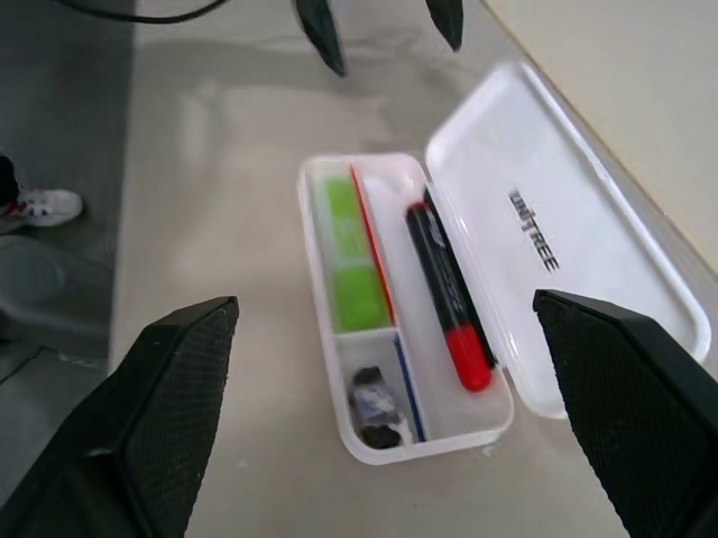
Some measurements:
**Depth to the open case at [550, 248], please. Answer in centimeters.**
23.2 cm.

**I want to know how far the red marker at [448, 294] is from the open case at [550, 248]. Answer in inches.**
2.4 in.

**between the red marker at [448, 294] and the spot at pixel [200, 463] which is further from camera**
The red marker at [448, 294].

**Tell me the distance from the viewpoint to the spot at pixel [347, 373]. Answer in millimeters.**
239 mm.

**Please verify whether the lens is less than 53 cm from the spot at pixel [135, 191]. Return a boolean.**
True

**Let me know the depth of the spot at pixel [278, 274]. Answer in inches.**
10.7 in.

